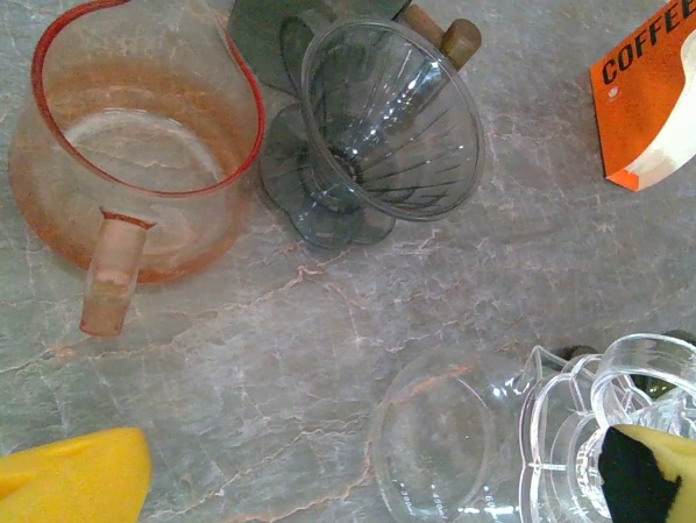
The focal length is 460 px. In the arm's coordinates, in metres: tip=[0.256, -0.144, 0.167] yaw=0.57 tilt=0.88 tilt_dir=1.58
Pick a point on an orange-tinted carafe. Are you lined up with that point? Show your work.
Orange-tinted carafe: pixel (133, 150)
Going straight down, the gripper lands at: (204, 424)
Gap right in the picture ≈ -0.047 m
Gap up in the picture ≈ 0.136 m
Picture right, in the arm's axes = (cos(yaw), sin(yaw)) = (cos(0.57), sin(0.57)) = (0.842, 0.540)
Picture up, in the arm's axes = (-sin(yaw), cos(yaw)) = (-0.540, 0.842)
Move = gap right × picture right + gap up × picture up = -0.047 × (0.842, 0.540) + 0.136 × (-0.540, 0.842) = (-0.113, 0.089) m
Target = tip + move = (0.256, -0.144) + (-0.113, 0.089) = (0.143, -0.055) m
Distance to move = √((-0.113)² + 0.089²) = 0.144 m
Lined up (within 0.02 m)? 0.144 ≥ 0.02, so no
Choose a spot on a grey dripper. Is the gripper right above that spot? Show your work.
Grey dripper: pixel (384, 115)
Going straight down, the gripper lands at: (204, 424)
Gap right in the picture ≈ 0.076 m
Gap up in the picture ≈ 0.169 m
Picture right, in the arm's axes = (cos(yaw), sin(yaw)) = (cos(0.57), sin(0.57)) = (0.842, 0.540)
Picture up, in the arm's axes = (-sin(yaw), cos(yaw)) = (-0.540, 0.842)
Move = gap right × picture right + gap up × picture up = 0.076 × (0.842, 0.540) + 0.169 × (-0.540, 0.842) = (-0.027, 0.183) m
Target = tip + move = (0.256, -0.144) + (-0.027, 0.183) = (0.229, 0.039) m
Distance to move = √((-0.027)² + 0.183²) = 0.185 m
Lined up (within 0.02 m)? 0.185 ≥ 0.02, so no
